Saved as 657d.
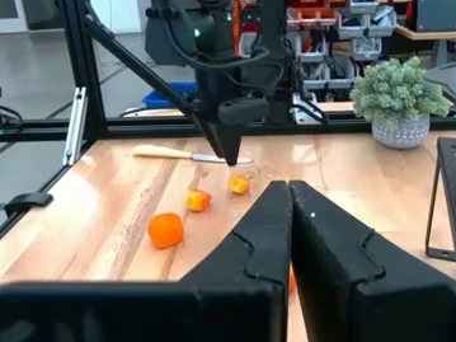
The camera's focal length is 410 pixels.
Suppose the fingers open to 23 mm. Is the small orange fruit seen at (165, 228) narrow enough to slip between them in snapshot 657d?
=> No
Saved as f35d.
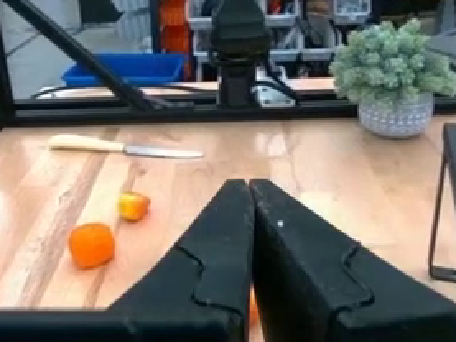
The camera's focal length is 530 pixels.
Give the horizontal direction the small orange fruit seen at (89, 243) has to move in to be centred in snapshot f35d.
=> Right
